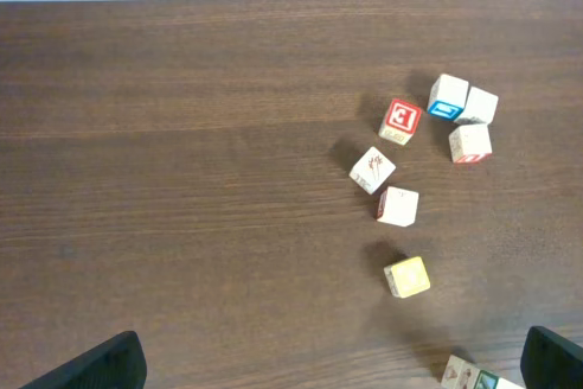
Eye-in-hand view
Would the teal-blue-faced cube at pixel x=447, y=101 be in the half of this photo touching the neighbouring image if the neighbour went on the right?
yes
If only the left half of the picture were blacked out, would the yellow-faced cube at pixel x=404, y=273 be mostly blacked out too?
no
